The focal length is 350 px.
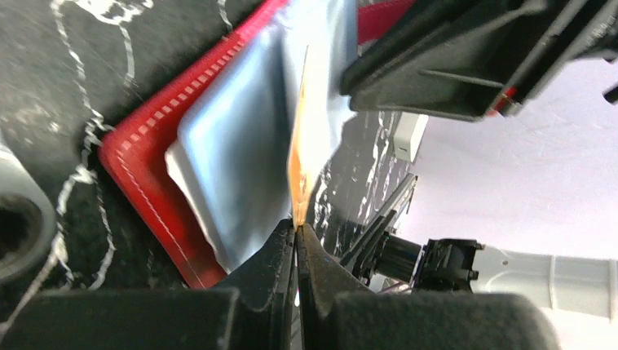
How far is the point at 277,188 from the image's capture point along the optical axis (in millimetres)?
153

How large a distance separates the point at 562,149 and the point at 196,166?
2.379ft

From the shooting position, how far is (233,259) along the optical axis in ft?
0.427

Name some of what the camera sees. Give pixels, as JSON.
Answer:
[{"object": "card", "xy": [298, 146]}]

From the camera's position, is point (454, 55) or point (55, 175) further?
point (454, 55)

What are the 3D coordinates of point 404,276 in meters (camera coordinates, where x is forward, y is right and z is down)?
(0.505, 0.137, 0.146)

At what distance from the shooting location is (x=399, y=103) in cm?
18.9

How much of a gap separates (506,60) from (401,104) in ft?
0.184

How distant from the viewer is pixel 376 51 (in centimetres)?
17.8

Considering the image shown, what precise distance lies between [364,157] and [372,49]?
0.519ft

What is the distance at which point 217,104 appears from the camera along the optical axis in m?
0.101

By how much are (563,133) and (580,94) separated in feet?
0.225

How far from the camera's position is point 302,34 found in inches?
5.43

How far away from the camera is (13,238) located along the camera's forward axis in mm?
67

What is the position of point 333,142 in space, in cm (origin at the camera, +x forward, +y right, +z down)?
(21.0, 1.4, -1.9)

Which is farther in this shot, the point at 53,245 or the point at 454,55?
the point at 454,55

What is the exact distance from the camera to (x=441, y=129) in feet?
2.352
